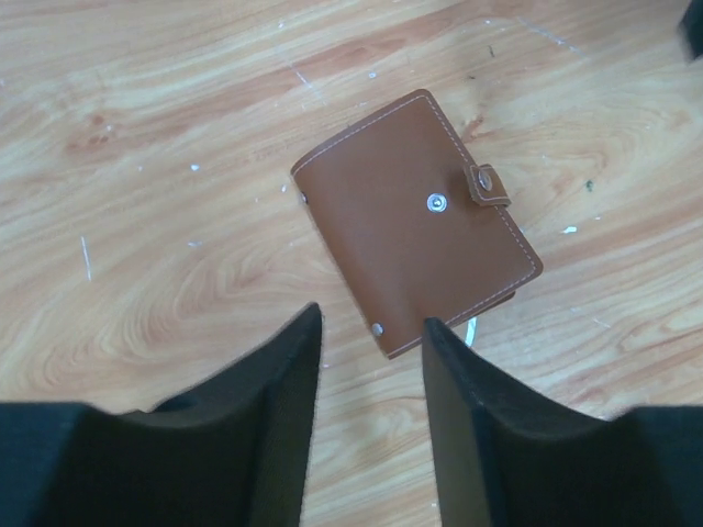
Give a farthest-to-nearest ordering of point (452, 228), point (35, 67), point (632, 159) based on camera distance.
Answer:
1. point (35, 67)
2. point (632, 159)
3. point (452, 228)

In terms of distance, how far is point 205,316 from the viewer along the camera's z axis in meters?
0.239

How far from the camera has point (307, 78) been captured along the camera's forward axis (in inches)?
9.92

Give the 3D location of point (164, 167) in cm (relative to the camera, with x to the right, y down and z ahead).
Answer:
(-9.6, -5.0, 24.9)

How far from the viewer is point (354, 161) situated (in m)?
0.223

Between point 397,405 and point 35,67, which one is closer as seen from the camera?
point 397,405

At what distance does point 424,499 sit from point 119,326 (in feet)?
0.563

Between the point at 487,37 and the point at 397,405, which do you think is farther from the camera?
the point at 487,37

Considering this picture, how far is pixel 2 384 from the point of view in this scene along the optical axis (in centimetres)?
23.9

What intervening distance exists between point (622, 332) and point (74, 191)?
0.287 m

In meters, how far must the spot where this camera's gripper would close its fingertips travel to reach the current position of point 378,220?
0.083

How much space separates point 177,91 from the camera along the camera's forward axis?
0.254 meters

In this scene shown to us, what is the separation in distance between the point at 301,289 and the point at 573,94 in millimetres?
175

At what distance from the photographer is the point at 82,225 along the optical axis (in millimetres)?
248

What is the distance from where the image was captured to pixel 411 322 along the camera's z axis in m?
0.217

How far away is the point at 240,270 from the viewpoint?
24.1 cm

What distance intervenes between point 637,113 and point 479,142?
86mm

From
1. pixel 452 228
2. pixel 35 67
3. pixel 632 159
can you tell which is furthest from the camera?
pixel 35 67

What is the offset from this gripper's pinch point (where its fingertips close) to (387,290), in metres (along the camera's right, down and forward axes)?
(0.010, -0.008, 0.071)

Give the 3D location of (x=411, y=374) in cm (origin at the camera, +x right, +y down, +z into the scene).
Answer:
(2.9, 5.4, 23.0)

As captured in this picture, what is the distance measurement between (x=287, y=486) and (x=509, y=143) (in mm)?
207

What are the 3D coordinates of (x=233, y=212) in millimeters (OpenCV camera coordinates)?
(-60, -26, 245)

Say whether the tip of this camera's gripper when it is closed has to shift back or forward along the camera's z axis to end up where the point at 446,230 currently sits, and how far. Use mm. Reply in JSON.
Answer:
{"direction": "forward", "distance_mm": 67}

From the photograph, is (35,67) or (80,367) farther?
(35,67)

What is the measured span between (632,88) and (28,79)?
0.321 m

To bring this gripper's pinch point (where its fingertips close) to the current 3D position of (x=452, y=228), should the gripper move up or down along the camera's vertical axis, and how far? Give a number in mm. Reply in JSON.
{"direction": "up", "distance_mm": 36}

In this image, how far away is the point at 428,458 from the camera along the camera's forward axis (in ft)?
0.737
